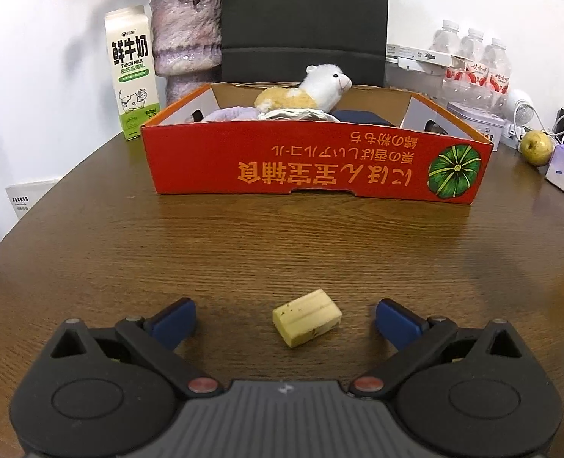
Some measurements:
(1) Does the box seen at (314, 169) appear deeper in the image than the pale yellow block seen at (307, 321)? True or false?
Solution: true
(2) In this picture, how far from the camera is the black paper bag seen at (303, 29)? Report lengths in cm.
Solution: 34.9 cm
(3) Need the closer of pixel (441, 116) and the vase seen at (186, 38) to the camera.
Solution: pixel (441, 116)
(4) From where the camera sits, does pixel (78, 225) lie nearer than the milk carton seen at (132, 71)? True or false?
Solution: true
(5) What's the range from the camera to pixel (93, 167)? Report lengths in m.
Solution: 0.337 m
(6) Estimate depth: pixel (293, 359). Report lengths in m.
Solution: 0.134 m
